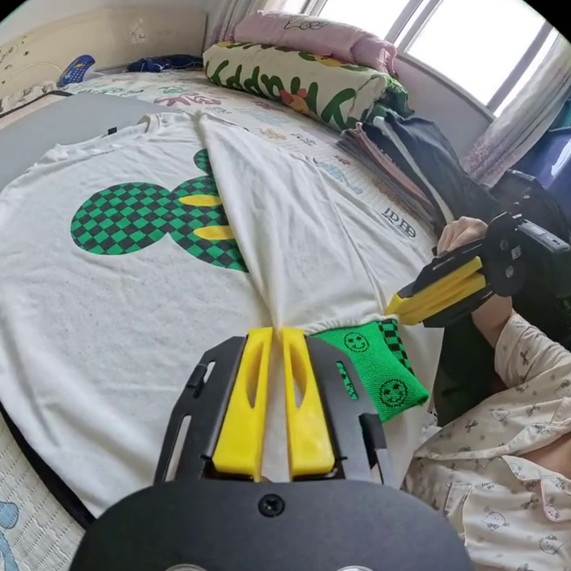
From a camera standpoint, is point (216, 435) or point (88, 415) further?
point (88, 415)

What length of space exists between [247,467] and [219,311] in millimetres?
176

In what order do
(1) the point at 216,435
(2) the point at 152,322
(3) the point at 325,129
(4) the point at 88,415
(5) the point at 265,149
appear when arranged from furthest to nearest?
(3) the point at 325,129 → (5) the point at 265,149 → (2) the point at 152,322 → (4) the point at 88,415 → (1) the point at 216,435

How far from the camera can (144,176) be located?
303mm

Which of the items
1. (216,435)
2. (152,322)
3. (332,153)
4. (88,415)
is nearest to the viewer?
(216,435)

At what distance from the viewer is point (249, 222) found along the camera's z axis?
295 millimetres

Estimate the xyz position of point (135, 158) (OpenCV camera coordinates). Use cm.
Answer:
(-25.9, -23.8, 32.7)

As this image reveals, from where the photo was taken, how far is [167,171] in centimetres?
32.4

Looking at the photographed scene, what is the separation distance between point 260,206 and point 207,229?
8.4 centimetres

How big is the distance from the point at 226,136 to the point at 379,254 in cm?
39.4

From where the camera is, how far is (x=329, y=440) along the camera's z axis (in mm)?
61

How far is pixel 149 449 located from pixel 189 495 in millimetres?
137

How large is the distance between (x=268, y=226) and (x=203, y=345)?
17.2 centimetres

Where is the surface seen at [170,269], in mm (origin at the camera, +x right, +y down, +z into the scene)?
(-121, -20, 226)

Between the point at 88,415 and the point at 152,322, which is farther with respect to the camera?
the point at 152,322

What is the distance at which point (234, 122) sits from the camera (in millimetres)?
594

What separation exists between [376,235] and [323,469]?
413mm

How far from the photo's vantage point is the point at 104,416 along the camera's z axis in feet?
0.409

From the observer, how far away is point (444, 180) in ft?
1.921

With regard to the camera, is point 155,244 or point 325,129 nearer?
point 155,244

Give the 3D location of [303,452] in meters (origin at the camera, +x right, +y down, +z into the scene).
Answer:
(0.006, 0.050, 0.057)

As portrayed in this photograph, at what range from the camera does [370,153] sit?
72.4 cm

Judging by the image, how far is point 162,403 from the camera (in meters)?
0.150
